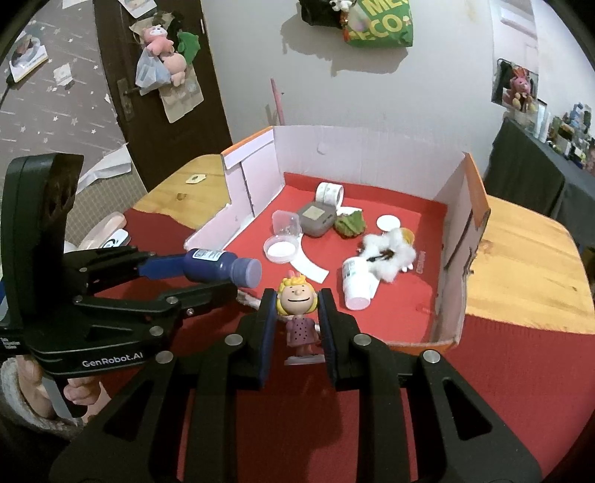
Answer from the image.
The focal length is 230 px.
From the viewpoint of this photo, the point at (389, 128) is 110.5 centimetres away.
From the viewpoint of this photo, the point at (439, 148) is 21.9 centimetres away.
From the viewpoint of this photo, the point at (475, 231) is 15.0 centimetres away.
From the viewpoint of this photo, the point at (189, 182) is 47.5 centimetres away.
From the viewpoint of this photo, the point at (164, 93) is 99.4 centimetres away.
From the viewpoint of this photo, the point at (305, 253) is 27.0 centimetres away.
